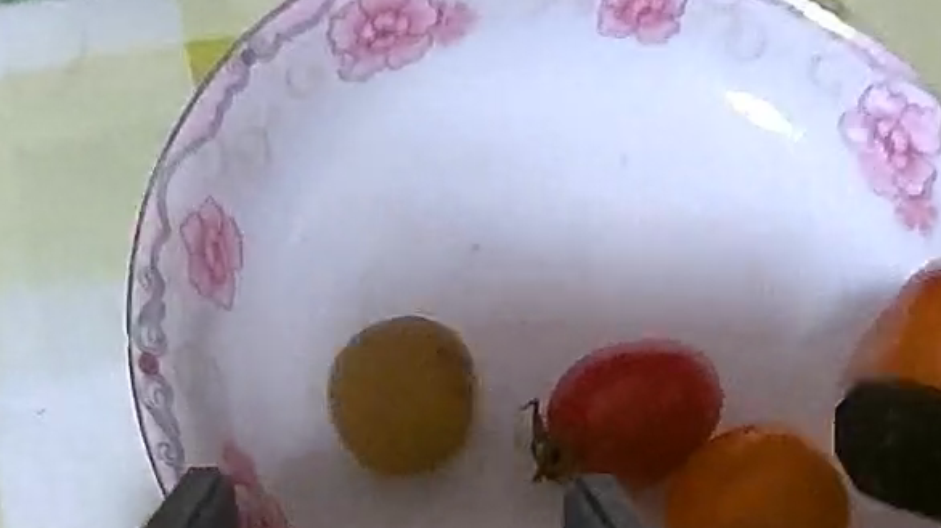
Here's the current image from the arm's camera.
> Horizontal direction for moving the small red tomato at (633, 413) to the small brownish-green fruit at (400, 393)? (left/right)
left
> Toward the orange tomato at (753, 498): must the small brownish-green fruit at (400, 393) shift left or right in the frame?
right
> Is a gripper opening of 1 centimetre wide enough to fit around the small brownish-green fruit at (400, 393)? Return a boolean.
false
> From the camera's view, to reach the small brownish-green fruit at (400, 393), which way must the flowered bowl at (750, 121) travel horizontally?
left
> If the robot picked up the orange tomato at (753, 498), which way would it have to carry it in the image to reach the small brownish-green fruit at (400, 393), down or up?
up
